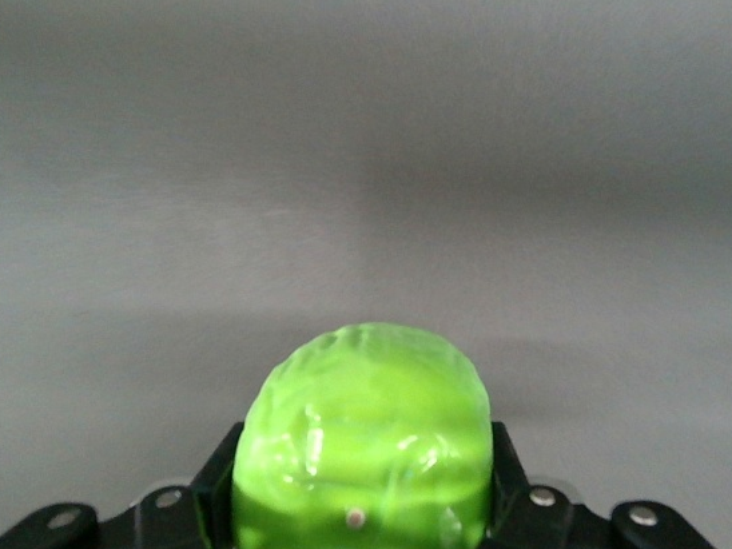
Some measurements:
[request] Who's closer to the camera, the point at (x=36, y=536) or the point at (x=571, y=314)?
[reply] the point at (x=36, y=536)
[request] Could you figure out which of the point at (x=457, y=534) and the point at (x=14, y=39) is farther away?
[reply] the point at (x=14, y=39)
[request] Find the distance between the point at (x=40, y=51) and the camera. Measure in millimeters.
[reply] 261 millimetres
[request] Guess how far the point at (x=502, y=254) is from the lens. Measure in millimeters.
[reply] 239 millimetres
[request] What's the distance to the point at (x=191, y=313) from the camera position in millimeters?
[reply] 254 millimetres
